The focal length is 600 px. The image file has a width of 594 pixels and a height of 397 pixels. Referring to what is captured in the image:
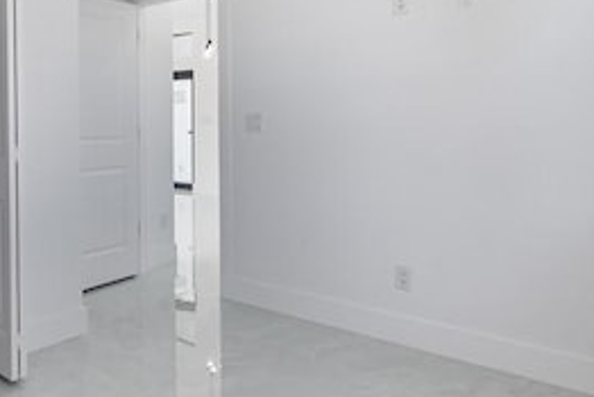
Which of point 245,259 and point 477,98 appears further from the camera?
point 245,259

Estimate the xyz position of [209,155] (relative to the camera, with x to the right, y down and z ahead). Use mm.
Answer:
(-1351, -663, 8898)

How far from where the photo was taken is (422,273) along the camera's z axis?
373cm

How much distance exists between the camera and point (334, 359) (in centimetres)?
355

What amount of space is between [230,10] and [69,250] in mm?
2044

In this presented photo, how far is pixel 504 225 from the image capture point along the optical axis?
3.49 m

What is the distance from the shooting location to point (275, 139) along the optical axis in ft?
13.7

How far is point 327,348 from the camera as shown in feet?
12.2

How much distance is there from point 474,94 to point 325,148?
37.5 inches

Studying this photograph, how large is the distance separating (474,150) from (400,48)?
714 mm

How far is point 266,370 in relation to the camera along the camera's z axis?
3325 millimetres

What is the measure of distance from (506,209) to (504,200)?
5cm

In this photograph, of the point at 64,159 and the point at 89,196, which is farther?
the point at 89,196

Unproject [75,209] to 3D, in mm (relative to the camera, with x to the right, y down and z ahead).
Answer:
(-1388, 72, 3584)

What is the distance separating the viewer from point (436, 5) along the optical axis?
138 inches

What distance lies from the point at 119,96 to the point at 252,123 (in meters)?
1.15

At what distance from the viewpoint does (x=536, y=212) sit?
3.40 m

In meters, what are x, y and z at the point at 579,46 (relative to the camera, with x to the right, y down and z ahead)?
(1.31, -0.76, 3.18)

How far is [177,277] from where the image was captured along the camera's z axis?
4980mm

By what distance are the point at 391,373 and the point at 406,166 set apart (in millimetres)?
1138
